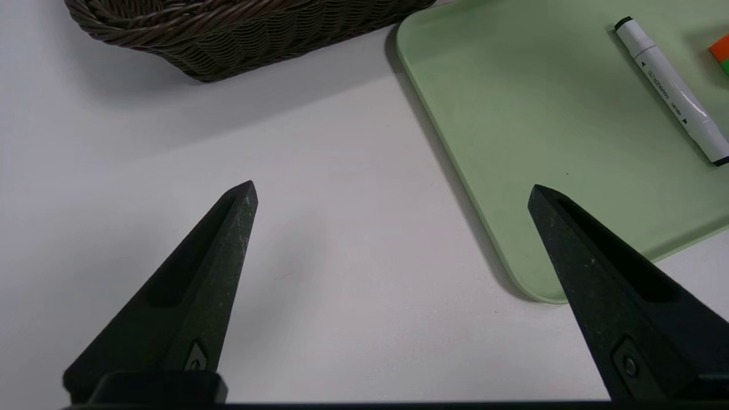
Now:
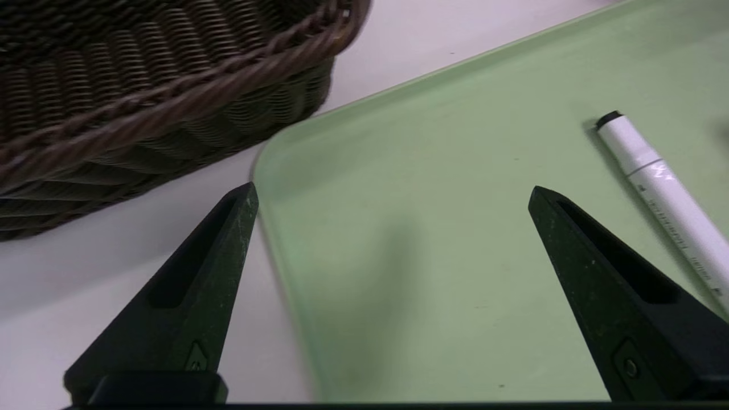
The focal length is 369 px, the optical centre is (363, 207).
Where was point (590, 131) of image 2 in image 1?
[610, 32]
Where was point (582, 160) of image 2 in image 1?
[606, 49]
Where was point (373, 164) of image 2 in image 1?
[473, 44]
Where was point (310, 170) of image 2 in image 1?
[429, 44]
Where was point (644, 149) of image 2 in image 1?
[646, 39]
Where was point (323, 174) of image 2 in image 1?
[439, 48]
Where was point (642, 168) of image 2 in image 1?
[644, 51]
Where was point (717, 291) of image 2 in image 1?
[684, 121]
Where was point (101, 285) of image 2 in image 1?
[281, 114]
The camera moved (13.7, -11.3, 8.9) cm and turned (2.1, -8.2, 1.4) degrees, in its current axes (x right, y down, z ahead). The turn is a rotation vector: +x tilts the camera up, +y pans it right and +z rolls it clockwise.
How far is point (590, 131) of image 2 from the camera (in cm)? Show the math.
Match in image 1: (610, 32)
Lens distortion: small
With the camera's turn undone = (610, 32) rotated by (-2.1, 8.2, -1.4) degrees = (685, 22)
Shift in y = 22 − 131 = -109 px
Pixels from centre = 22 − 207 = -185 px
Depth = (focal length × move down − pixels from centre × move ahead) ÷ shift = (369 × (-11.3) − (-185) × 8.9) ÷ (-109) = (-4169.7 − (-1646.5)) ÷ (-109) = -2523.2 ÷ (-109) = 23.1 cm
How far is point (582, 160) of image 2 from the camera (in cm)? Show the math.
Match in image 1: (606, 49)
Lens distortion: small
With the camera's turn undone = (606, 49) rotated by (-2.1, 8.2, -1.4) degrees = (681, 41)
Shift in y = 41 − 160 = -119 px
Pixels from centre = 41 − 207 = -166 px
Depth = (focal length × move down − pixels from centre × move ahead) ÷ shift = (369 × (-11.3) − (-166) × 8.9) ÷ (-119) = (-4169.7 − (-1477.4)) ÷ (-119) = -2692.3 ÷ (-119) = 22.6 cm
